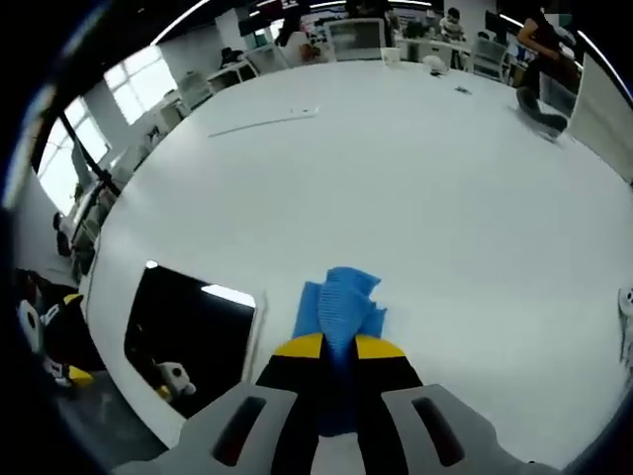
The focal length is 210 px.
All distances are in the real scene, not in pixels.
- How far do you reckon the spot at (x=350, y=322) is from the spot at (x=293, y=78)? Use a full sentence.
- The Euclidean distance from the spot at (x=350, y=322) to the spot at (x=293, y=78) measures 31.8 inches.
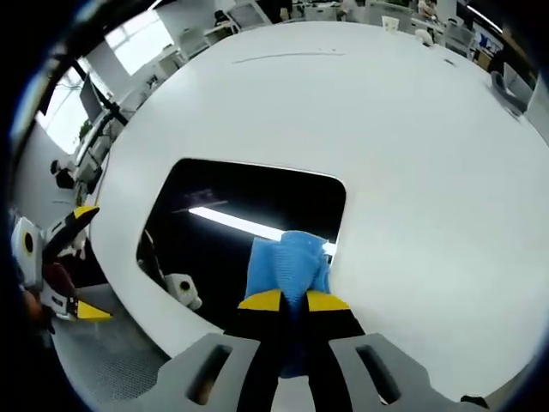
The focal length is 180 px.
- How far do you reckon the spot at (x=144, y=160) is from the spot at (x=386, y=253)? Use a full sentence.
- The Euclidean distance from the spot at (x=144, y=160) to the spot at (x=386, y=253) measures 16.0 inches.
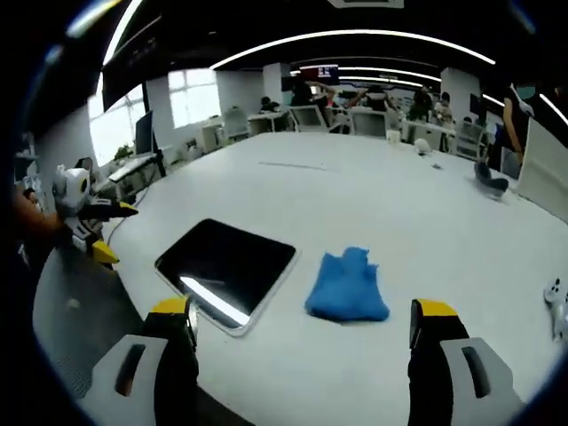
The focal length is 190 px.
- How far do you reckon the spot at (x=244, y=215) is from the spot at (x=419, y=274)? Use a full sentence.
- The Euclidean distance from the spot at (x=244, y=215) to the spot at (x=419, y=274) measures 13.6 inches.
